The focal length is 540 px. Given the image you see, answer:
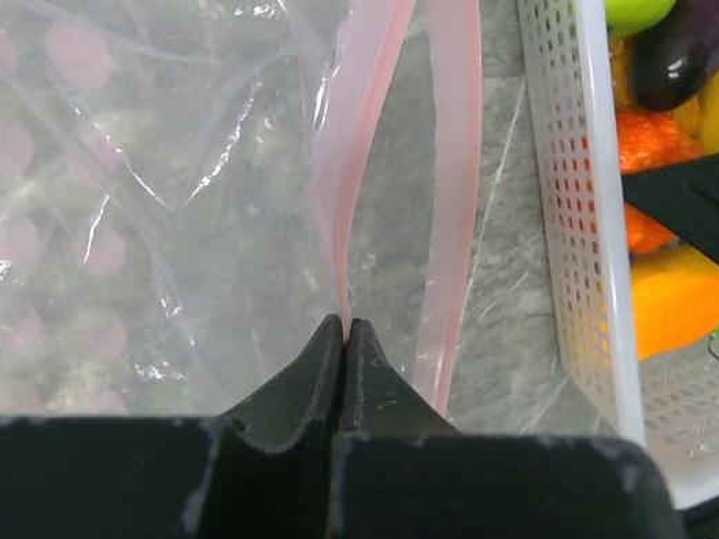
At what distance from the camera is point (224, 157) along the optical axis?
11.23 inches

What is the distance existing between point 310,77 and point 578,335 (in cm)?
21.3

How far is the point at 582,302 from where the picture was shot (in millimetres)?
296

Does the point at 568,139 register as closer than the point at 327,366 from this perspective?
No

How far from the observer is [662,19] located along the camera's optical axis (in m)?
0.28

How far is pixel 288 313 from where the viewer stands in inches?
12.01

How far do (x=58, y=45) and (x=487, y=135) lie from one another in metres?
0.23

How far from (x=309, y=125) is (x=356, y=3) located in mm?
72

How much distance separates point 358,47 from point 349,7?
0.075 ft

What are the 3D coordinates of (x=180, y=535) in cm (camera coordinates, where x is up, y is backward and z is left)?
(-1.6, -3.1, 1.0)

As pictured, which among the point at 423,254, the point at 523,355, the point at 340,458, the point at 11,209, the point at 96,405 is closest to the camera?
the point at 340,458

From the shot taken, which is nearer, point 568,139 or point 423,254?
point 568,139

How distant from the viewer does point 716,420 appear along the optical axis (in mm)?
315

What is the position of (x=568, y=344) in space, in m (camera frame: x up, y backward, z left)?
(-0.047, -0.333, -0.132)

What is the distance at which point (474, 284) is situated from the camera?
0.34 metres

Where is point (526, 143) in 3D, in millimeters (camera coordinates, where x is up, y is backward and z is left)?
(79, -334, -105)

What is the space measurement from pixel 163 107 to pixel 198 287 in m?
0.09

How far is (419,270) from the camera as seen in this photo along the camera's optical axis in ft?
1.06

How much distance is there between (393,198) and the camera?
0.31m

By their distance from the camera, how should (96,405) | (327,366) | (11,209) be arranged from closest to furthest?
(327,366) < (11,209) < (96,405)

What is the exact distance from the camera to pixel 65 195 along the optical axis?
26.7 cm

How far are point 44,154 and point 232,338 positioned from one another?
0.428ft

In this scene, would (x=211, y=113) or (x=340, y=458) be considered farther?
(x=211, y=113)
